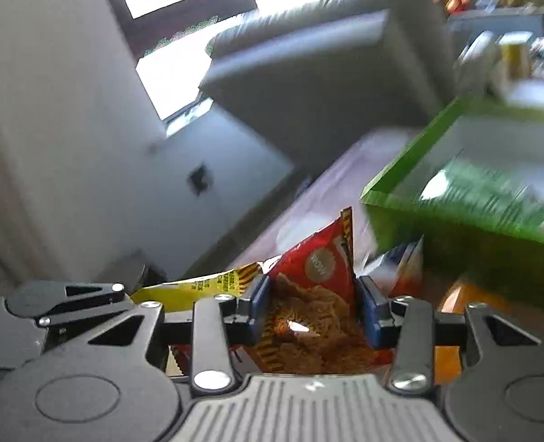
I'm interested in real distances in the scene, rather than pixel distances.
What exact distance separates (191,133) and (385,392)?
3.786 feet

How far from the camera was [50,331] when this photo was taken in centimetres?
13.8

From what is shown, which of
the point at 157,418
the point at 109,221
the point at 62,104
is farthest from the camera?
the point at 109,221

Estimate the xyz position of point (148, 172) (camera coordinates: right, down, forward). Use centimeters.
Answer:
(-40.3, -15.1, 103.1)

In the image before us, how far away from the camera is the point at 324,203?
0.402 m

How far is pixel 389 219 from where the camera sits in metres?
0.253

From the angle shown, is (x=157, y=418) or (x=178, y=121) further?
(x=178, y=121)

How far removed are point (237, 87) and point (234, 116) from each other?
144mm

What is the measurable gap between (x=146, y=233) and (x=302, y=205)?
77.8 centimetres

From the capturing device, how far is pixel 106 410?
4.7cm

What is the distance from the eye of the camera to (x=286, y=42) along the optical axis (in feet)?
1.919

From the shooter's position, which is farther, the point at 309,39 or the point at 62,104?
the point at 62,104

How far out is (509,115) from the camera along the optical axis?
28.6 centimetres

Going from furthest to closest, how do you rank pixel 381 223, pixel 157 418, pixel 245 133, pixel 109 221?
1. pixel 245 133
2. pixel 109 221
3. pixel 381 223
4. pixel 157 418

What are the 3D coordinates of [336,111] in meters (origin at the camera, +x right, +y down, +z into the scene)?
(0.128, -0.222, 0.653)

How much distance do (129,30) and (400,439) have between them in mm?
1232

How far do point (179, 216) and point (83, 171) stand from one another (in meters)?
0.372

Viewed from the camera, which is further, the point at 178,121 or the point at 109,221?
the point at 178,121

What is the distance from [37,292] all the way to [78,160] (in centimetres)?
84.5

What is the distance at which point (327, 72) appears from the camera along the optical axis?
1.781 feet

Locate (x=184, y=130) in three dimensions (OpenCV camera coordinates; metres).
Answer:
(-0.303, -0.303, 1.100)

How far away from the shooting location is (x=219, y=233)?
125.8cm

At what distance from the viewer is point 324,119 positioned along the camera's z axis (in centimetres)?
70.3
